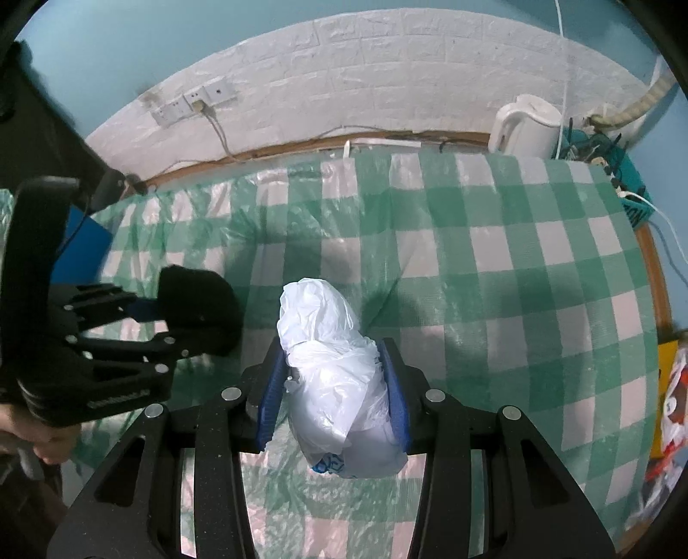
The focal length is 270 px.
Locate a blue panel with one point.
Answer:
(81, 249)

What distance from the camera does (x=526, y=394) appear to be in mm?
128

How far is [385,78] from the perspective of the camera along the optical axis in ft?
1.722

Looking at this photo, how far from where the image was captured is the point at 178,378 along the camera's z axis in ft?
0.617

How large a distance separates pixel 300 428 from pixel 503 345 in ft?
0.456

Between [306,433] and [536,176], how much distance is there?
0.803ft

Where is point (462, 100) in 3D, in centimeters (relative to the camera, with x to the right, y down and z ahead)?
(34.8, -47.6, 53.1)

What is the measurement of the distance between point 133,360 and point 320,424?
0.105 meters

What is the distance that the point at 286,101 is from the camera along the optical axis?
0.627 m

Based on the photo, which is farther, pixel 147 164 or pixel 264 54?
pixel 147 164

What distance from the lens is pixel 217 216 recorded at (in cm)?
22.9

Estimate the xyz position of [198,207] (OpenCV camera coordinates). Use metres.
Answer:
(-0.135, -0.071, 0.237)

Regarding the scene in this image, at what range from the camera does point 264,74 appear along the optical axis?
539 millimetres

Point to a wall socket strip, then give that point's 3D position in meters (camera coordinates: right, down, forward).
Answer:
(191, 97), at (-0.437, -0.558, 0.590)

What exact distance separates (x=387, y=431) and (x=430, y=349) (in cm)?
8.7

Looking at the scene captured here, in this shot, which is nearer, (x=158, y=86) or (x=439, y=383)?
(x=439, y=383)

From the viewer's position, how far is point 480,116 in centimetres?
55.9

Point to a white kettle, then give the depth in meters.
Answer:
(527, 126), 0.379 meters

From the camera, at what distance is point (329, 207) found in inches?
8.10

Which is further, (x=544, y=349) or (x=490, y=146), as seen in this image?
(x=490, y=146)
